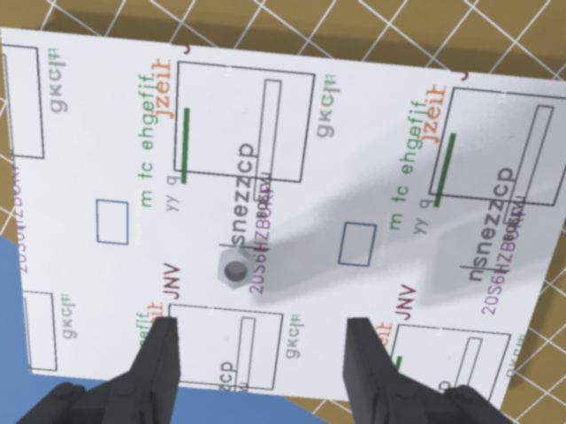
Compute the depth of the book at pixel (292, 186) in camera coordinates. Answer in meters.
Answer: 0.157 m
What's the range from the camera to the point at (259, 339) in meters?
Answer: 0.177 m
Is the point at (389, 69) nearer the camera than the point at (323, 378) is?
Answer: yes
i need the depth for the point at (409, 270)
Answer in meters.
Answer: 0.170 m
